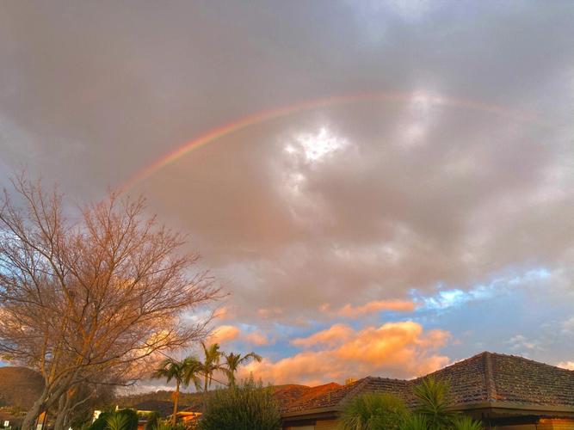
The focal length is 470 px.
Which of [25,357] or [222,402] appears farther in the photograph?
[222,402]

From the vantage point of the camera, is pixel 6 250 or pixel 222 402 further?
pixel 222 402

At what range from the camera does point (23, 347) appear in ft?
41.9

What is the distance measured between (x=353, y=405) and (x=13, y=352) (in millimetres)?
10953

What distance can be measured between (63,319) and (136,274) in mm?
1999

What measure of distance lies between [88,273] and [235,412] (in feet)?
39.1

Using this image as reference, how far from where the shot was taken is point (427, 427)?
13.2 meters

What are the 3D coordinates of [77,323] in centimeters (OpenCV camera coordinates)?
(-516, 268, 1157)

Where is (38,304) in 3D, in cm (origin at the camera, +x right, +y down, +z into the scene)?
(-581, 210, 1098)

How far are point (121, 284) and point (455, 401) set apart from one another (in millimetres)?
12349

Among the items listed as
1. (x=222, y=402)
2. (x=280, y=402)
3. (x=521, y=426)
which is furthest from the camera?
(x=280, y=402)

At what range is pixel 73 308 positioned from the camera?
11.6m

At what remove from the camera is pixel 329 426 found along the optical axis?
2191 centimetres

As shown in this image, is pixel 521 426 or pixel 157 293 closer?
pixel 157 293

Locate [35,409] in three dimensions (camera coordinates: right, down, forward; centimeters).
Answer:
(-565, 438, 1058)

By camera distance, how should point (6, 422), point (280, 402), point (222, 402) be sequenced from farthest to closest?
point (6, 422)
point (280, 402)
point (222, 402)

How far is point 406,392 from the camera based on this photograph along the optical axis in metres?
22.8

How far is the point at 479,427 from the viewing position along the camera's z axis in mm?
12430

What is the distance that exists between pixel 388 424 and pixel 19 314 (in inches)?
447

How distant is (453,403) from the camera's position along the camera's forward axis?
52.5 ft

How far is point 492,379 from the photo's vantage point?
18141 millimetres

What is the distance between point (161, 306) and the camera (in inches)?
488

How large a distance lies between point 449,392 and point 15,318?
45.9ft
